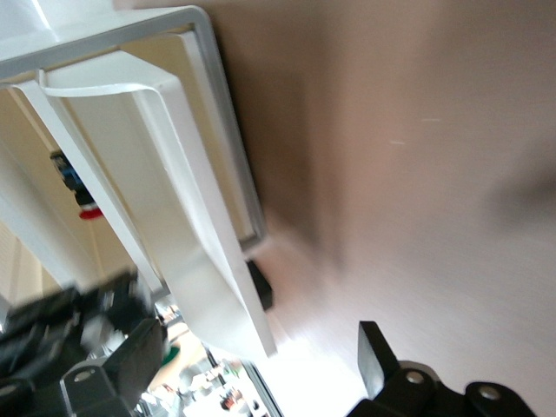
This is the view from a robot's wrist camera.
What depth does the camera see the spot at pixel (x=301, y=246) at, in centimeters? Around 36.1 centimeters.
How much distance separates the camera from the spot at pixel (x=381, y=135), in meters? Around 0.185 meters.
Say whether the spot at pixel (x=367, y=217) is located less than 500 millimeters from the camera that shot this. Yes.
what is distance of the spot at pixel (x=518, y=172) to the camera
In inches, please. Around 5.1 inches.
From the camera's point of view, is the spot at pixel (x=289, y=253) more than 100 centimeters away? No.
